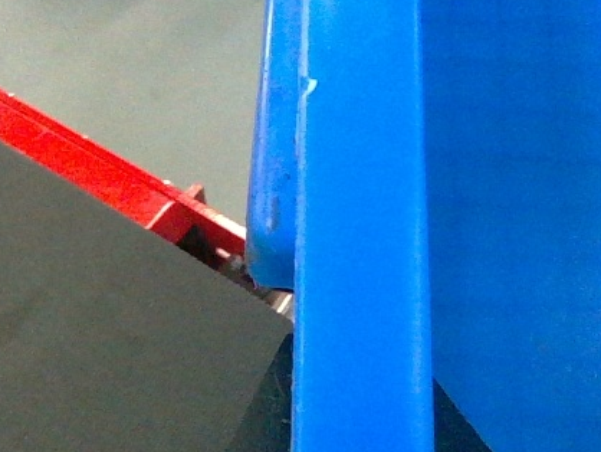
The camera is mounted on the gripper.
- Using depth, how far is the point at (308, 246) from the point at (457, 297) in cm? Return JSON.
- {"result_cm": 17.6}
- From this vantage point, how far off is the point at (322, 159) in cm? Return JSON.
- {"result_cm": 6.9}
- Looking at this photo, would you say the point at (457, 297) is nearer to the camera than the point at (174, 340)? Return JSON.
- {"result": true}
- Pick the farther one: the point at (308, 246) or the point at (495, 376). Return JSON.
- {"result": "point at (495, 376)"}
- Looking at this photo, what's the depth of the point at (63, 410) in cm? Return JSON.
- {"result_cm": 32.5}
- Say the depth of the point at (202, 438). [cm] Return JSON.
- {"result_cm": 31.9}
